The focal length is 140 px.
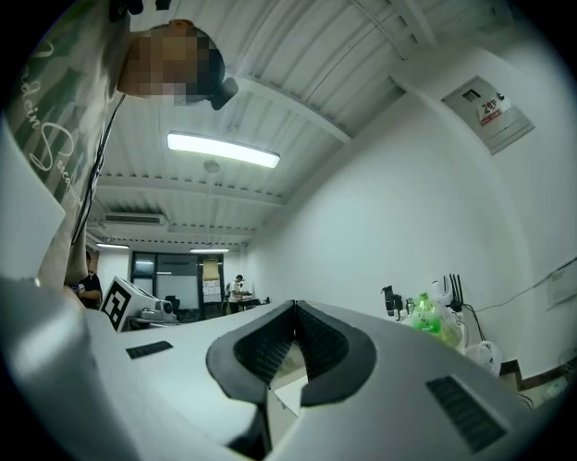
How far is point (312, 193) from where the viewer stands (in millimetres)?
2122

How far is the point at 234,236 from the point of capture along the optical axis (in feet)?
14.449

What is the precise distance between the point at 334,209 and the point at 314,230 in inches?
17.58

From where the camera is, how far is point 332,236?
5.665 feet

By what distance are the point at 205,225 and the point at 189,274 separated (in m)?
1.829

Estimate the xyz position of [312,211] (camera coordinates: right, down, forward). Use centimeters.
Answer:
(35.9, -29.6, 209.4)

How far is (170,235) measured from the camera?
3534 millimetres

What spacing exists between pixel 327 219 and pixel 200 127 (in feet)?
6.409

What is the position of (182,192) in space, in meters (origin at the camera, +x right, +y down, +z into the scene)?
(-1.755, -0.630, 1.981)

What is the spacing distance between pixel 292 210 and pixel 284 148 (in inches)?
43.57

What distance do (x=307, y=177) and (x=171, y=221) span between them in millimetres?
3469

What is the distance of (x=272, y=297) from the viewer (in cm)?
304.7

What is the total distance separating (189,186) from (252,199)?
113.6 cm

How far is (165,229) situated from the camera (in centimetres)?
296.1

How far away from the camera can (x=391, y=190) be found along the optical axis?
3.622 ft

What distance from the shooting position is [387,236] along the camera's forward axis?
1127 millimetres

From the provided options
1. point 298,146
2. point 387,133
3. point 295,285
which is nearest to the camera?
point 387,133

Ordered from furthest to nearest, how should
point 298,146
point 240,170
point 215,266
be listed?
point 215,266, point 240,170, point 298,146

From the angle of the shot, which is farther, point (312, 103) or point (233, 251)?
point (233, 251)

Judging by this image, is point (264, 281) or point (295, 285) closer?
point (295, 285)

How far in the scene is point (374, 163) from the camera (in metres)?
1.244

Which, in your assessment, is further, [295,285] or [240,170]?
[295,285]

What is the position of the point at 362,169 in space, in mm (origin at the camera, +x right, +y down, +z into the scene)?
(824, -687, 1371)
